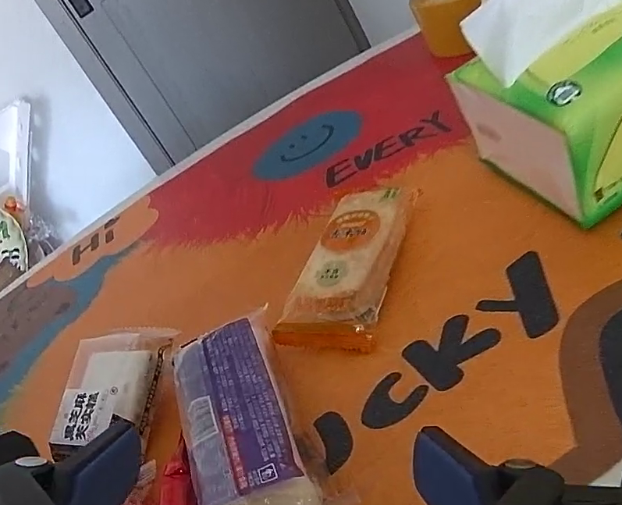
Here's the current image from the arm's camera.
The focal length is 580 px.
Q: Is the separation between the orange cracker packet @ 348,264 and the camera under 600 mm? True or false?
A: true
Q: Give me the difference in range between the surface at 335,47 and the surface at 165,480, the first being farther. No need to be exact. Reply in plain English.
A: The surface at 335,47 is farther by 1747 mm.
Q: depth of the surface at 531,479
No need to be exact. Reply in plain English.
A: It's 87 mm away.
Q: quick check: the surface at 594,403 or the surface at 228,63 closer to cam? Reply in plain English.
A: The surface at 594,403 is closest.
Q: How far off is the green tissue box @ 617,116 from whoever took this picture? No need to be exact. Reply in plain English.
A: Its depth is about 217 mm.
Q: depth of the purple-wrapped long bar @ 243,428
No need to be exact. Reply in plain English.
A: Maybe 209 mm.
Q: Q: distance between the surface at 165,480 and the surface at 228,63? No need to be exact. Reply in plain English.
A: My estimate is 1823 mm.
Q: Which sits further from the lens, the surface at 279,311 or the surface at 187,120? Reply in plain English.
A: The more distant is the surface at 187,120.
